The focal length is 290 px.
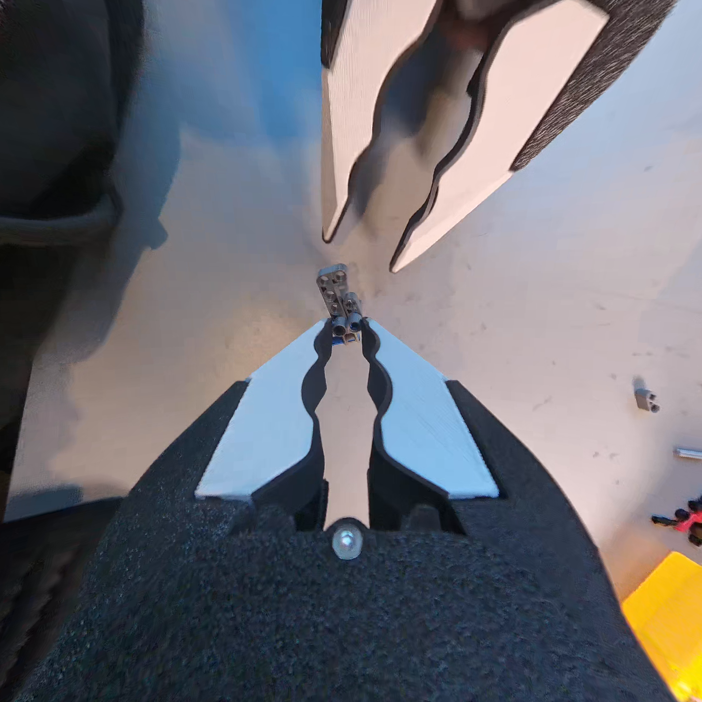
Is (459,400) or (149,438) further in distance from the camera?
(149,438)

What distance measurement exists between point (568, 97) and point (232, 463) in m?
0.148

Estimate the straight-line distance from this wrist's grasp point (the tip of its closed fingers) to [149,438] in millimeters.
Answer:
146

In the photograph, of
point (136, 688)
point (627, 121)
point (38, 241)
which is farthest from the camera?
point (627, 121)

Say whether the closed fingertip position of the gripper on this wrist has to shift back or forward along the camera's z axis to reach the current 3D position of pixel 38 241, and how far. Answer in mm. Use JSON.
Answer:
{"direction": "back", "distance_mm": 43}

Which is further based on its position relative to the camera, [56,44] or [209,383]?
[209,383]

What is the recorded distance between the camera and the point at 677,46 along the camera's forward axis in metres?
0.169

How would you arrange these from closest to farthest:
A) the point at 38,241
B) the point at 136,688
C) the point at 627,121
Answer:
the point at 136,688, the point at 38,241, the point at 627,121

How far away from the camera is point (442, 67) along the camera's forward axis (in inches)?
6.46

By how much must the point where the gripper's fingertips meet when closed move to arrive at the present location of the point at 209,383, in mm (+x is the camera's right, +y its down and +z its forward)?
(-87, 34, 28)

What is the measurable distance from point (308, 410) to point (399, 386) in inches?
1.15

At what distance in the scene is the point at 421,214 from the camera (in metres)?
0.132

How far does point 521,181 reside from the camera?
0.175 metres

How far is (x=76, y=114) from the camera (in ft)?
0.374

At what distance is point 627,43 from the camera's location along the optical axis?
0.279 ft

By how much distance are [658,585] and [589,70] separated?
1.009ft

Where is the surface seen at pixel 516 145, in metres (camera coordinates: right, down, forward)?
(0.059, -0.074, 0.106)

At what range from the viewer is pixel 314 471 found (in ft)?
0.234

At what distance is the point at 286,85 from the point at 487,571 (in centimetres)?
22.1

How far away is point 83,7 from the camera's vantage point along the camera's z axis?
0.358 feet

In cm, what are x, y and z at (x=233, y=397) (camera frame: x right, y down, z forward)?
(-3.5, 1.4, 8.8)

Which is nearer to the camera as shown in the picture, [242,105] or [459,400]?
[459,400]

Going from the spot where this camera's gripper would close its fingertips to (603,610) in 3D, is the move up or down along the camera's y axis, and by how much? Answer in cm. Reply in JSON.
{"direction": "down", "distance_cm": 5.6}

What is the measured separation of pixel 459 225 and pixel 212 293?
152mm

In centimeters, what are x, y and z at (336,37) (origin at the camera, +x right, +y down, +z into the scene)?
(-0.5, -10.2, 9.5)

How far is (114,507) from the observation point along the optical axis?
18.0 centimetres

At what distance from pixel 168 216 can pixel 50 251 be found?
0.056 m
